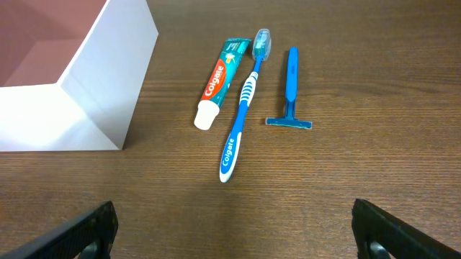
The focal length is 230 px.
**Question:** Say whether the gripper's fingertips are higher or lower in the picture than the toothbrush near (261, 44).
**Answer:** In the picture, the gripper's fingertips appear lower than the toothbrush near (261, 44).

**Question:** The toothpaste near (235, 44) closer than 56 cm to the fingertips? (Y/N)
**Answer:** Y

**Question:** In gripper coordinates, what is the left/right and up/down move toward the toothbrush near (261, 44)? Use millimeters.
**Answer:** Shift 37 mm to the right and 48 mm up.

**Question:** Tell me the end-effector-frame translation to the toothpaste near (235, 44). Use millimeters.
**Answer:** In the end effector's frame, the offset from the fingertips to the toothpaste near (235, 44) is 8 mm to the right, 46 mm up and 235 mm forward.

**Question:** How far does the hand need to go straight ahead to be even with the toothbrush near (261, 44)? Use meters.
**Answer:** Estimated 0.215 m.

